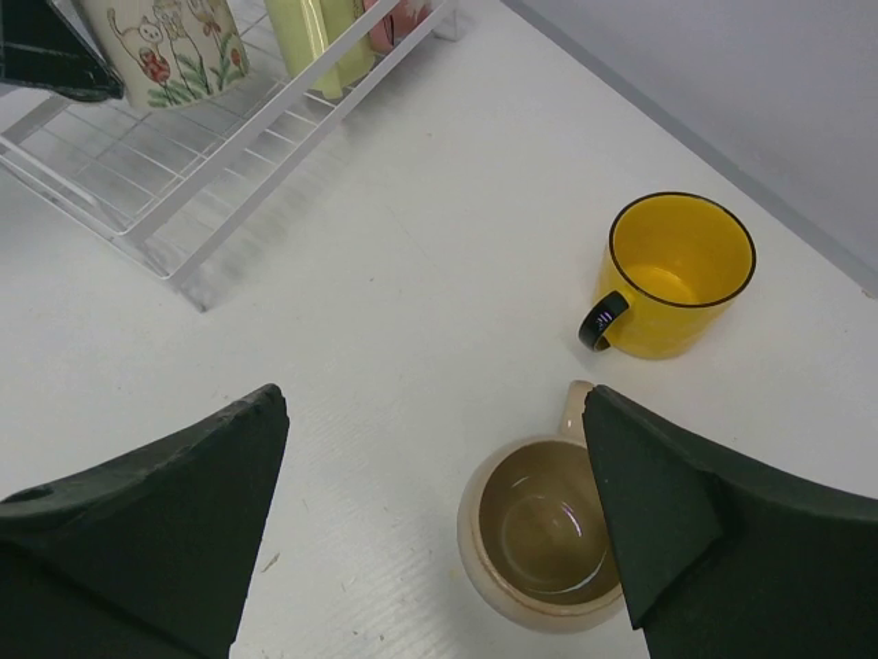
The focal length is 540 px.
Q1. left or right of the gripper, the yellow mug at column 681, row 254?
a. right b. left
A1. a.

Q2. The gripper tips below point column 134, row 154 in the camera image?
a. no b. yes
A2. b.

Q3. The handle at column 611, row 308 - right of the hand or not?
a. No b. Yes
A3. b.

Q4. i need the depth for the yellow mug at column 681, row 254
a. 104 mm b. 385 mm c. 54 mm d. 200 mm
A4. b.

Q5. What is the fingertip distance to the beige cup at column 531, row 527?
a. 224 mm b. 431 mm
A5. a.

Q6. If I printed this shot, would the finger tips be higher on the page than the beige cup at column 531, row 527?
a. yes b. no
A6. a.

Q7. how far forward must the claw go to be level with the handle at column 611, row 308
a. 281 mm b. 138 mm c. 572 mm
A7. b.

